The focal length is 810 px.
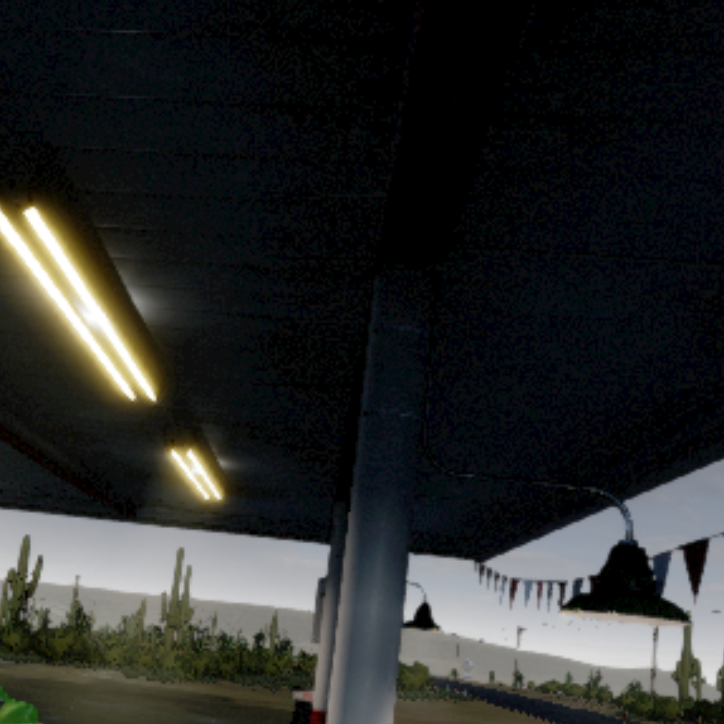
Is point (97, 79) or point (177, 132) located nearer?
point (97, 79)

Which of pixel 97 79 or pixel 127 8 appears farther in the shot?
pixel 97 79

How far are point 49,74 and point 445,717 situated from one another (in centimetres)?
3361

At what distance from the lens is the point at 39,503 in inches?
517

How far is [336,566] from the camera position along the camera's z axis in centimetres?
949

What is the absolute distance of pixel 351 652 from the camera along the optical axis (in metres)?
3.27

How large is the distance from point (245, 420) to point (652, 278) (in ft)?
13.0

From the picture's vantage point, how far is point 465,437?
7.31m

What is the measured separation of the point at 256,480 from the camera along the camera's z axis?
10092mm

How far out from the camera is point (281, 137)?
3345mm

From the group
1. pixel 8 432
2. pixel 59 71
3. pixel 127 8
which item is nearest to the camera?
pixel 127 8

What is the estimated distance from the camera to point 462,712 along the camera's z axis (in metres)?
36.9

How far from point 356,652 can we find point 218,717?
65.6 feet

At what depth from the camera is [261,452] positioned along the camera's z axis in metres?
8.56

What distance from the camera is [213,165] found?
11.6ft

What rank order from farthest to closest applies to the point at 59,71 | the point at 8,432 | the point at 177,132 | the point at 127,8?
the point at 8,432 > the point at 177,132 > the point at 59,71 > the point at 127,8

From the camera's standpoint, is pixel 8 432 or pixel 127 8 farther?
pixel 8 432

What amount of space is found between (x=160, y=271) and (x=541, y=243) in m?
1.94

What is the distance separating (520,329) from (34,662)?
40.0 meters

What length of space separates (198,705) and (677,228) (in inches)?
959

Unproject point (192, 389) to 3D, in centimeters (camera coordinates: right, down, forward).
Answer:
(-140, 23, 656)

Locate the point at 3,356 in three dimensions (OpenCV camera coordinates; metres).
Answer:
(-2.81, -0.05, 6.11)

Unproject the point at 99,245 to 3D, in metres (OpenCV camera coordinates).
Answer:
(-1.38, -0.59, 4.26)
